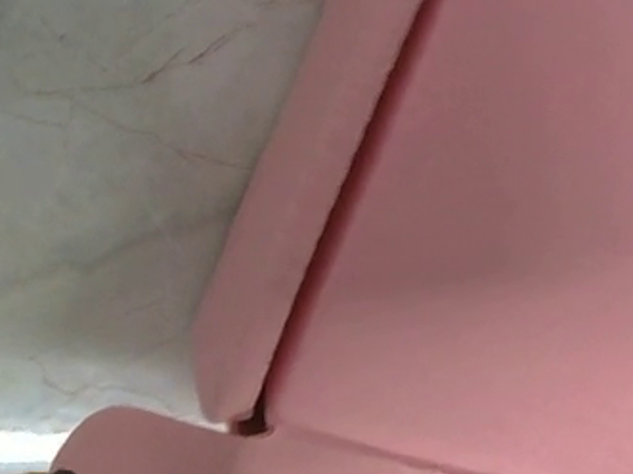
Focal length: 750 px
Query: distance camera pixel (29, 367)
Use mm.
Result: 140 millimetres.
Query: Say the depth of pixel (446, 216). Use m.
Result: 0.110 metres.
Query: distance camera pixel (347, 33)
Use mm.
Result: 115 millimetres.
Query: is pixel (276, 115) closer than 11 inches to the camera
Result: Yes.
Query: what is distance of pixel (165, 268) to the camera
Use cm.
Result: 14.3 centimetres.
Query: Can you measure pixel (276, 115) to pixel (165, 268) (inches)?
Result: 1.4 inches.
